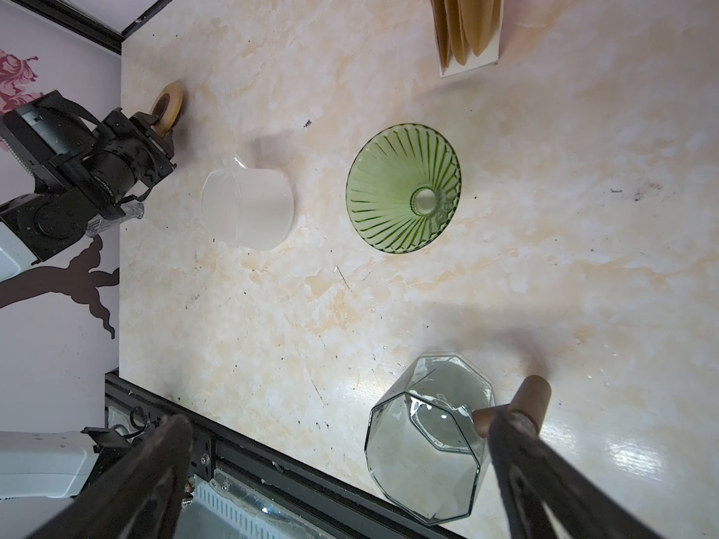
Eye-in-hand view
larger camera distance point (121, 184) or point (630, 223):
point (121, 184)
3D distance between point (52, 130) and point (258, 494):
20 in
extra camera distance point (198, 441) compared to point (518, 85):
8 in
point (477, 378) depth (from camera):
11 in
distance from camera to point (52, 130):
12 in
estimated 3D distance, point (518, 85) to point (198, 441):
24 in
